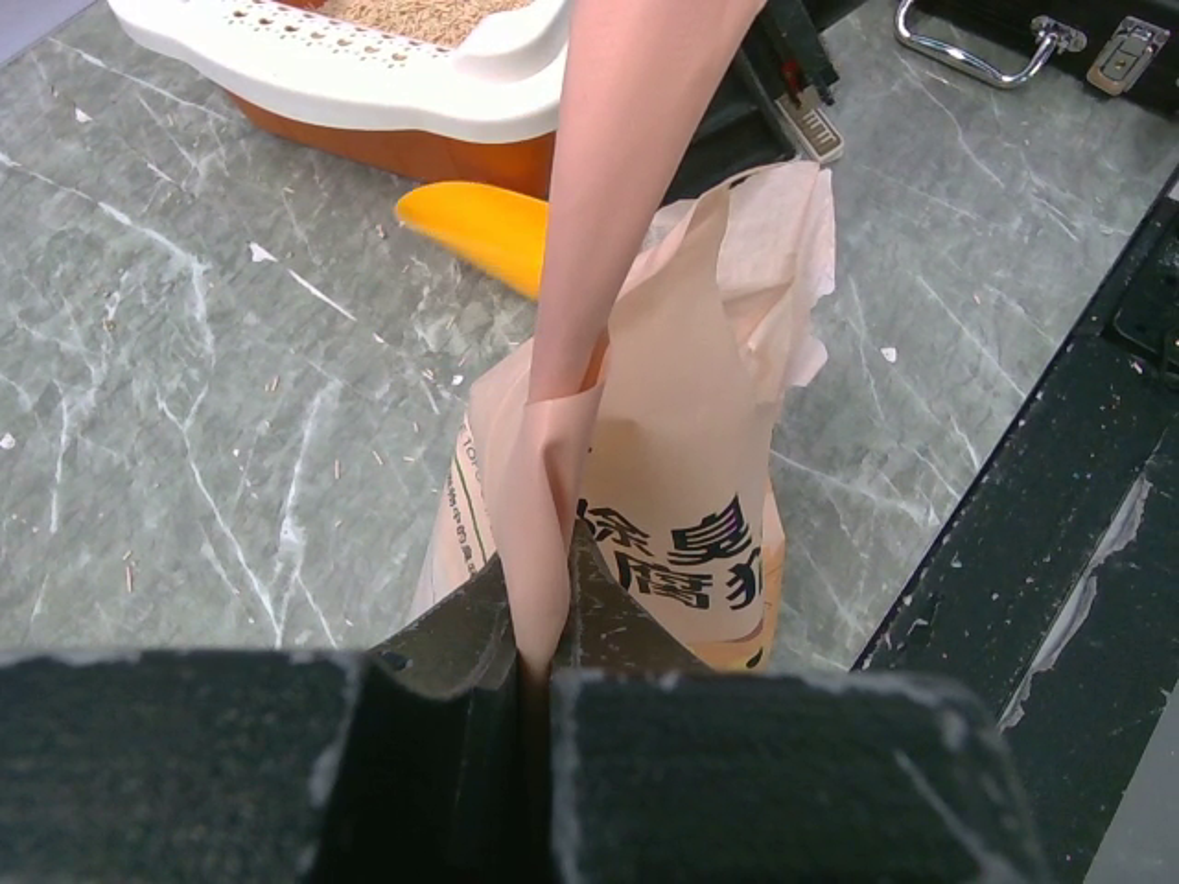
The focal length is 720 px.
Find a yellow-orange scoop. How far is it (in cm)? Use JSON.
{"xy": [492, 225], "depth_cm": 36.8}
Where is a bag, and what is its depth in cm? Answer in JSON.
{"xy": [710, 321], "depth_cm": 13.8}
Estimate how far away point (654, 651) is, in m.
0.082
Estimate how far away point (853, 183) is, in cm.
45.5
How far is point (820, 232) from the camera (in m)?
0.218
